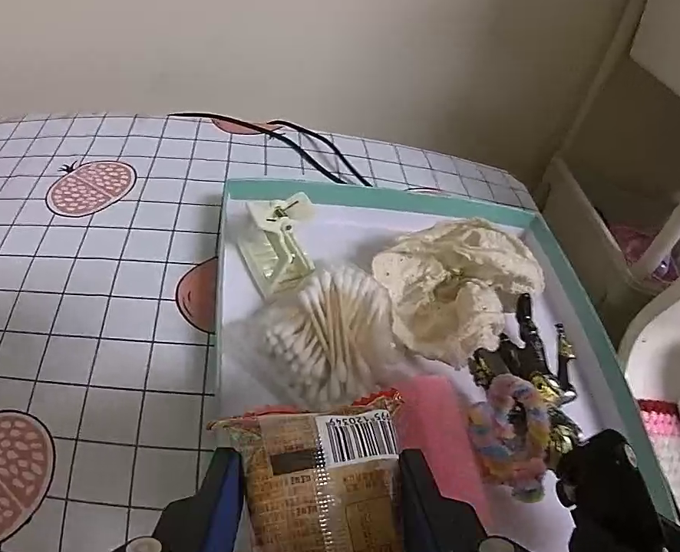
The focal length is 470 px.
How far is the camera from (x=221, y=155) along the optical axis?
14.12 inches

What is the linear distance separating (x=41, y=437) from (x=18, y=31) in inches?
16.84

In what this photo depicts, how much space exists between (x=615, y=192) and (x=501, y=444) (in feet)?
1.59

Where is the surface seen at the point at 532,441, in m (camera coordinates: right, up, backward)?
(0.088, -0.071, -0.190)

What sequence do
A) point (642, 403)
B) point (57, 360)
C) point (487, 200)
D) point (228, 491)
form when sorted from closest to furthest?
point (228, 491), point (57, 360), point (642, 403), point (487, 200)

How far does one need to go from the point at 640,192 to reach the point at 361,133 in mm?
379

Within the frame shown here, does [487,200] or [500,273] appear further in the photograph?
[487,200]

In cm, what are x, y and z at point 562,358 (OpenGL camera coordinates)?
(12.5, -4.3, -24.0)

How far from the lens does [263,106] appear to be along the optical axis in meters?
0.47

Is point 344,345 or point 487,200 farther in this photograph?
point 487,200

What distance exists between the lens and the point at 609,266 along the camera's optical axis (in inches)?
15.52

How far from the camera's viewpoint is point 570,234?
18.59 inches

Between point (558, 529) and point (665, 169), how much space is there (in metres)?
0.52

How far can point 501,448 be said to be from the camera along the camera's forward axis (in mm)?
192

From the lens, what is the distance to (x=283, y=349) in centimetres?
21.1

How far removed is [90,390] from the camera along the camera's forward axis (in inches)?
7.84

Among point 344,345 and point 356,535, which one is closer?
point 356,535

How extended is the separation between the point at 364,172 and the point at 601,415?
257 millimetres

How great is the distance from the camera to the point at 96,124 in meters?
0.36

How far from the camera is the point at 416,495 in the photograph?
9.3 centimetres

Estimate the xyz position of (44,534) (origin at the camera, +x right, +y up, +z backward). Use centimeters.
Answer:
(-12.4, -10.4, -14.5)

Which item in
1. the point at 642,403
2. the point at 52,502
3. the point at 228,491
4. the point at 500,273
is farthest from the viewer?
the point at 642,403

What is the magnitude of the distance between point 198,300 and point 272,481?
167 millimetres
